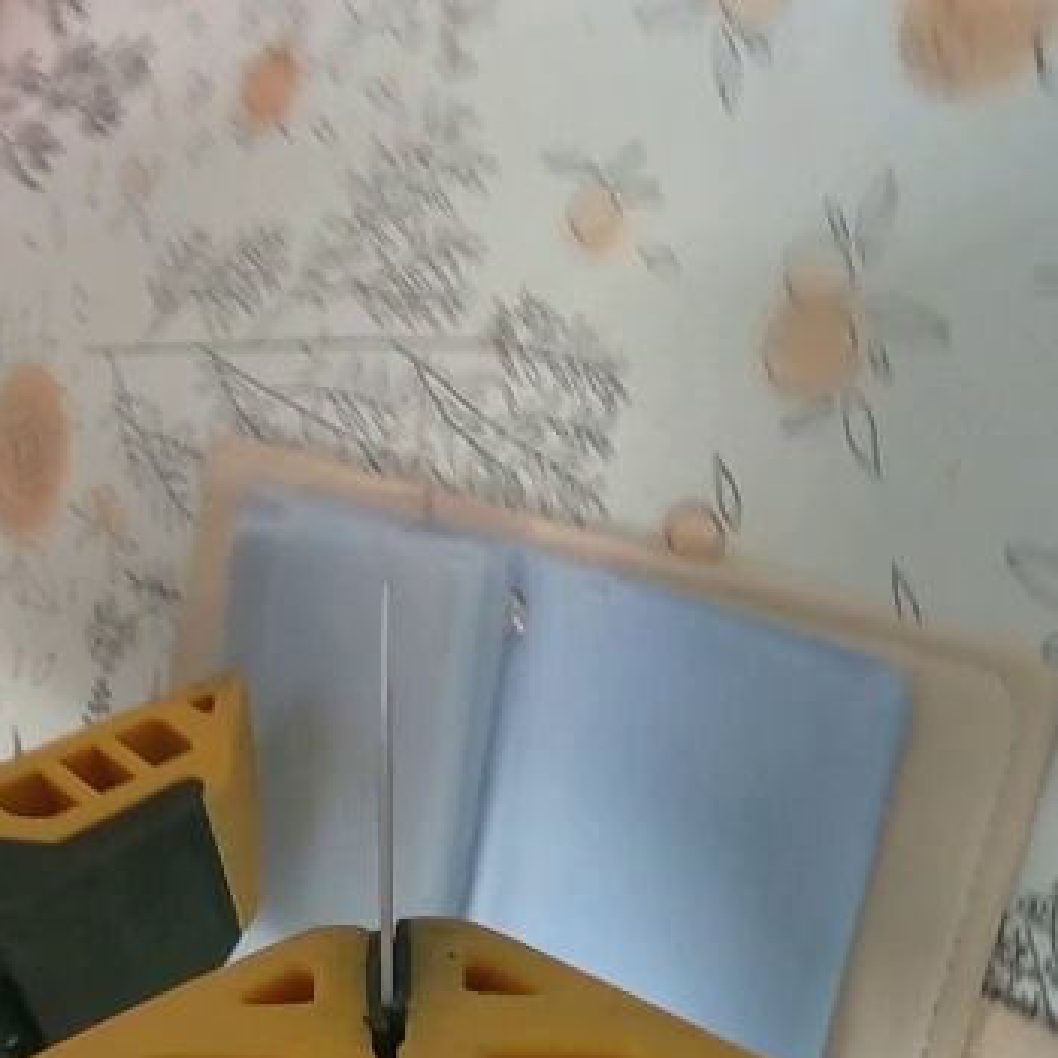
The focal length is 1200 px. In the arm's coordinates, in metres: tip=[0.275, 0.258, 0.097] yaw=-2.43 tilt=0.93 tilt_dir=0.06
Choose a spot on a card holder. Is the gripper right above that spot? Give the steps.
Card holder: at (699, 772)
Spot straight below the gripper: (874, 840)
Error right in the image ≈ -0.025 m
Error up in the image ≈ 0.007 m
Image right, in the arm's axes = (cos(yaw), sin(yaw)) = (cos(-2.43), sin(-2.43)) = (-0.757, -0.653)
Image up, in the arm's axes = (-sin(yaw), cos(yaw)) = (0.653, -0.757)
Move = error right × image right + error up × image up = -0.025 × (-0.757, -0.653) + 0.007 × (0.653, -0.757) = (0.023, 0.011) m
Goal = tip + move = (0.275, 0.258) + (0.023, 0.011) = (0.298, 0.269) m
Distance to move = √(0.023² + 0.011²) = 0.025 m
Lined up (within 0.02 m)? 0.025 ≥ 0.02, so no
